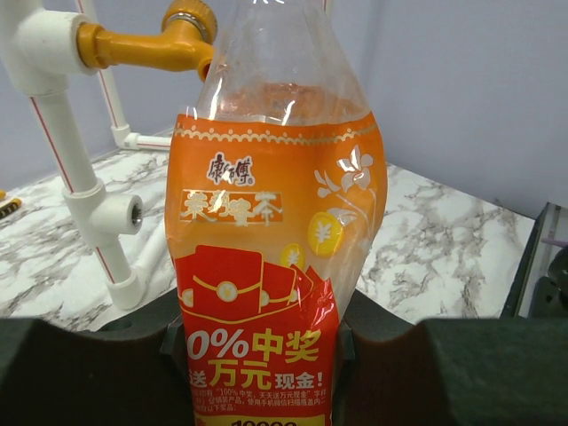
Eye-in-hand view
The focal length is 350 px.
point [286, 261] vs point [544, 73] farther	point [544, 73]
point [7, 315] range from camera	40.0 cm
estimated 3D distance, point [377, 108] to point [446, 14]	20.5 cm
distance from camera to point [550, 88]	53.3 cm
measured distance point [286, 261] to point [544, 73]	64.6 cm
